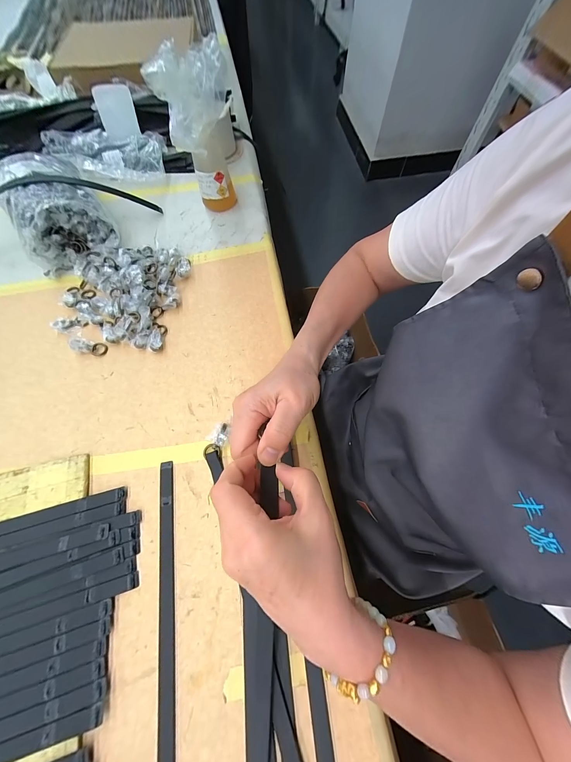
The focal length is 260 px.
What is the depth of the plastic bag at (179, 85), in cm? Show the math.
Edges: (192, 44), (191, 152)
Real size ≈ 15.8 cm
Apparent size = √((192 - 191)² + (152 - 44)²) = 108 px
Distance = focal length · real size / apparent size = 260 · 15.8 / 108 = 38.0 cm
